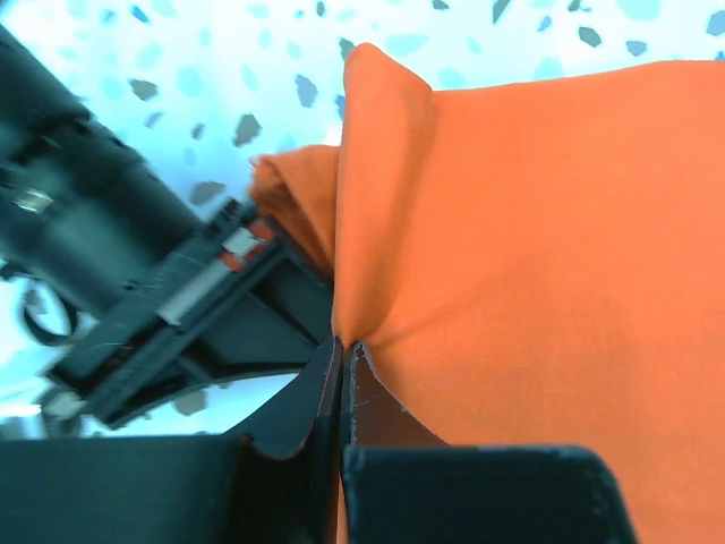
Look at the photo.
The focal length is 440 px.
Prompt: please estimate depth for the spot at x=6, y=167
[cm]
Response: About 13.8 cm.

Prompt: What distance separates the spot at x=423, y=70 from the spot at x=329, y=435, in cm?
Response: approx 20.7 cm

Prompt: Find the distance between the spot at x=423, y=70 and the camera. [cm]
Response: 23.0 cm or so.

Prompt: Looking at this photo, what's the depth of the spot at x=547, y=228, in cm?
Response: It's roughly 19.5 cm from the lens.

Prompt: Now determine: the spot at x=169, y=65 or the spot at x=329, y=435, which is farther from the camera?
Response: The spot at x=169, y=65 is the farther one.

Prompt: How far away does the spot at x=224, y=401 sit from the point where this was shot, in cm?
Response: About 22.7 cm from the camera.

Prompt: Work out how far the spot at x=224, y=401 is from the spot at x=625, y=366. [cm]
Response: Approximately 18.9 cm.

